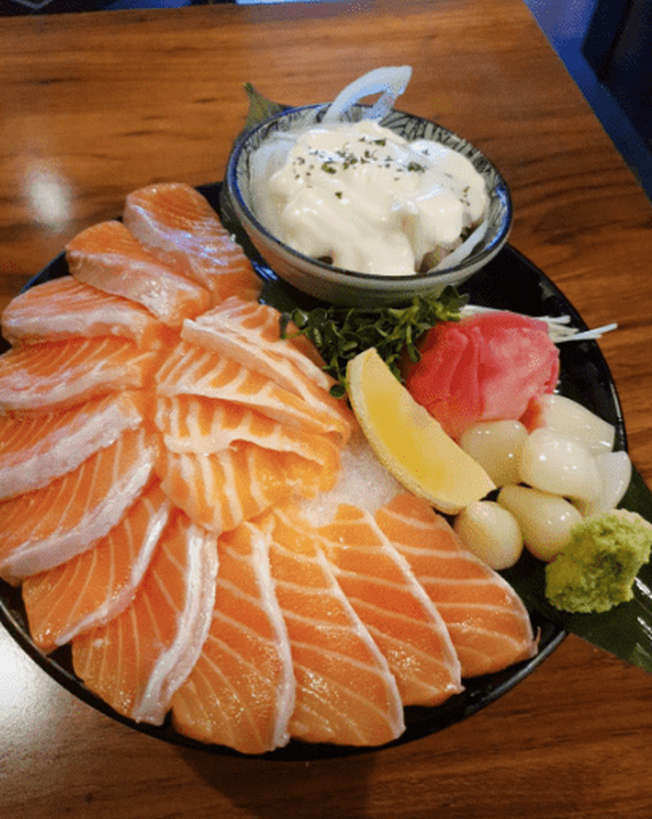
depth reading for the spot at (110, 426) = 0.274 m
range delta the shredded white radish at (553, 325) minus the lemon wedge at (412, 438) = 0.052 m
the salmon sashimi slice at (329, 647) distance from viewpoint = 0.251 m
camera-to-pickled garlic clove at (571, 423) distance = 0.304 m
